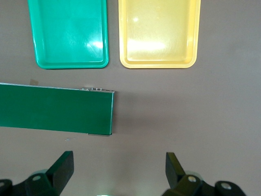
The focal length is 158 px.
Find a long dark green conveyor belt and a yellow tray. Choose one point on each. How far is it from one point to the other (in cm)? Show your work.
Long dark green conveyor belt: pixel (53, 108), depth ≈ 52.9 cm
Yellow tray: pixel (195, 41), depth ≈ 53.2 cm
Gap across the image ≈ 53.2 cm
Depth gap = 53.2 - 52.9 = 0.3 cm
Total distance = sqrt(gap across the image^2 + depth gap^2) = sqrt(53.2^2 + 0.3^2) = 53.2 cm
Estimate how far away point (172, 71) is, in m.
0.575
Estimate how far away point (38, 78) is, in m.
0.578
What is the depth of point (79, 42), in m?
0.552
